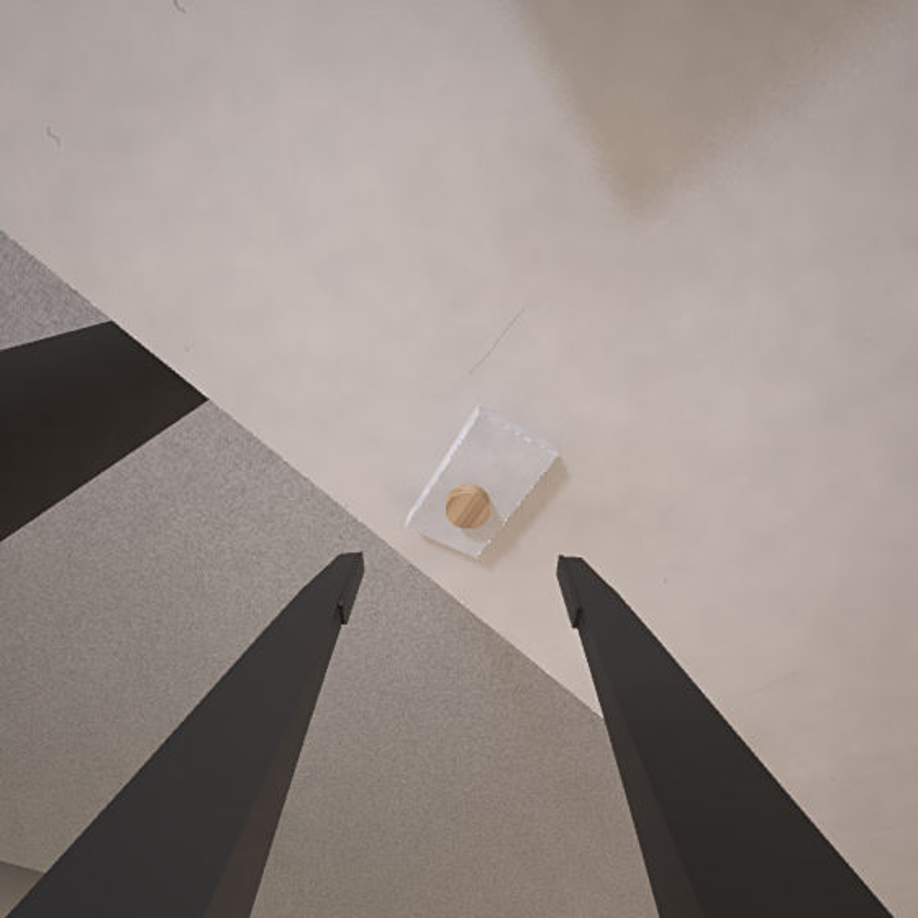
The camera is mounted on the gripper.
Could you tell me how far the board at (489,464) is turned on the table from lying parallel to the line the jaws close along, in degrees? 61
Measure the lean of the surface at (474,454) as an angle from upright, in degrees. 90
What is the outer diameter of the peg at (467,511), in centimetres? 2
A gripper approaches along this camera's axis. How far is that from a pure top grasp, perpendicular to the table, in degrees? 30
